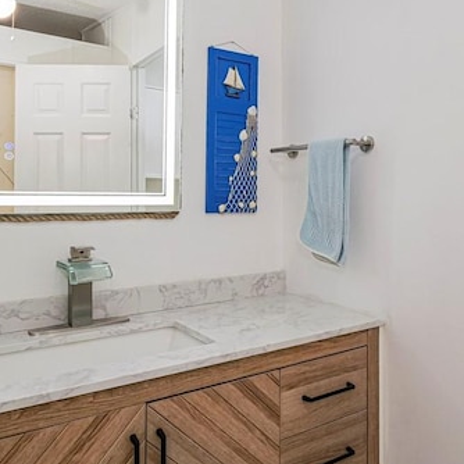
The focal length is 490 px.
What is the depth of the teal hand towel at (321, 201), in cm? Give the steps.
Opposite edges: (333, 138), (321, 258)
Actual size ≈ 37.4 cm
Size in pixels = √((333 - 321)² + (258 - 138)²) = 121 px
Depth = focal length × actual size / size in pixels = 490 × 37.4 / 121 = 151.5 cm
